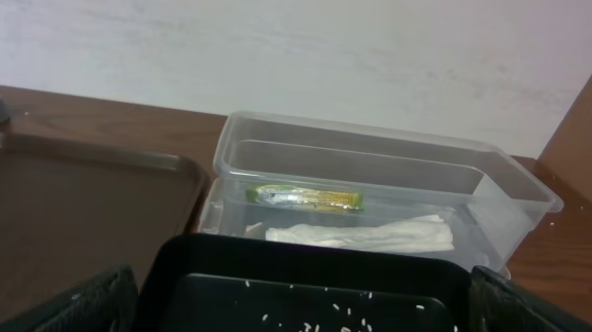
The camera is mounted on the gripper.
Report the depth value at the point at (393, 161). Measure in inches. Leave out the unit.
15.4
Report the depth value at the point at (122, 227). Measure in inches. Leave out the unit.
13.0
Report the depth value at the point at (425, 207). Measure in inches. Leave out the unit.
13.7
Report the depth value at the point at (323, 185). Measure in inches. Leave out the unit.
10.6
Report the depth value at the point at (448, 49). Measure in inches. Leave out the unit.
21.7
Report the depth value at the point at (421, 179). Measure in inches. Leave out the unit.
15.9
